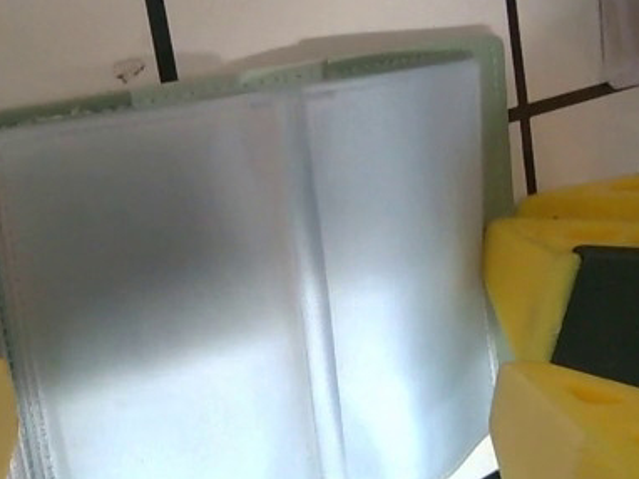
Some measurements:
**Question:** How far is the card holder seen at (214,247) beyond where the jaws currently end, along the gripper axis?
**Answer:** Roughly 3.5 centimeters.

